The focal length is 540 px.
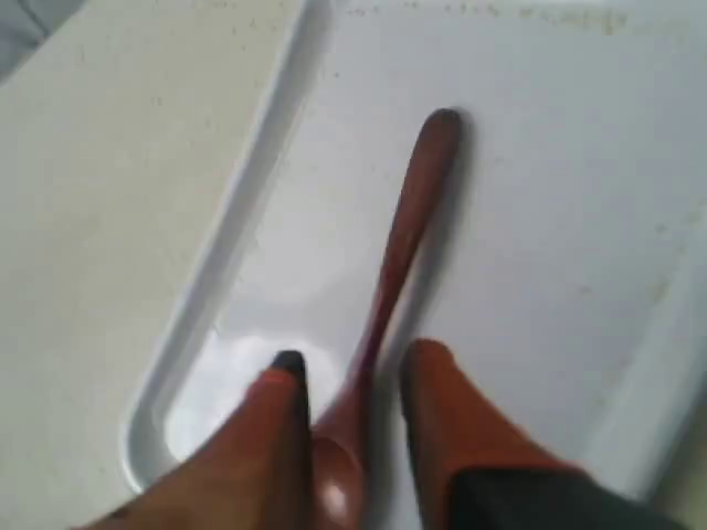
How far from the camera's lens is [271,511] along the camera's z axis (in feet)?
0.25

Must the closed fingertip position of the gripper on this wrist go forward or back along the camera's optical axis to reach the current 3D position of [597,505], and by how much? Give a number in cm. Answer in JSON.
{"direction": "back", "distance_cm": 5.8}

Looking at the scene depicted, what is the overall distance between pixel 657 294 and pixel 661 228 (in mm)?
19

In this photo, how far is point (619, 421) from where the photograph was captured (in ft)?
0.52

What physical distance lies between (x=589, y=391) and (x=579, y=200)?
0.06m

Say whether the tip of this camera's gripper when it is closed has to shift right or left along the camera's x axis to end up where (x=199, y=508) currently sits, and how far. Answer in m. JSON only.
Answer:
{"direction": "left", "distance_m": 0.020}

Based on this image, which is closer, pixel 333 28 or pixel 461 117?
pixel 461 117

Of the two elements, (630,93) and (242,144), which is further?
(242,144)

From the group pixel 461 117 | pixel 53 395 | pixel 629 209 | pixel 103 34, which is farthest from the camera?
pixel 103 34

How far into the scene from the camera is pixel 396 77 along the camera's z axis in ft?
0.71

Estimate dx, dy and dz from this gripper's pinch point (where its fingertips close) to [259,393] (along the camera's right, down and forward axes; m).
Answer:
(-0.018, -0.007, -0.023)

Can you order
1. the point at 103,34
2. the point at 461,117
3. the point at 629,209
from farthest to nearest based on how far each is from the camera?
the point at 103,34 > the point at 461,117 > the point at 629,209

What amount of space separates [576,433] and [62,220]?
11.53 inches

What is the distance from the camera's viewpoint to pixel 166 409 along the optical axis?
0.25 meters

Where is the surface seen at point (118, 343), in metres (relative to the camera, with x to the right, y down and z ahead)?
(-0.117, 0.051, 0.276)

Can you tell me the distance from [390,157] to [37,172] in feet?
0.83

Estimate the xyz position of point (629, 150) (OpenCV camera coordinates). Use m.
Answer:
(0.085, -0.028, 0.168)

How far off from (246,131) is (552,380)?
0.17 m

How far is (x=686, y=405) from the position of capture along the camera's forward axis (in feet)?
0.49

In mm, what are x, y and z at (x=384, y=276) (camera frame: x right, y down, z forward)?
(12, 12, 190)

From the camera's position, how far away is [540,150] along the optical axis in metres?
0.18

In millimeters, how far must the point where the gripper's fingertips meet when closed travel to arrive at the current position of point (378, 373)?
82

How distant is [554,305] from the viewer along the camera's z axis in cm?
17.3

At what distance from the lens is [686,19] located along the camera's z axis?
0.16 m

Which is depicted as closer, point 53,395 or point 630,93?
point 630,93

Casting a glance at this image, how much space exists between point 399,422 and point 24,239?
26.9 centimetres

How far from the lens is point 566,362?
0.556 ft
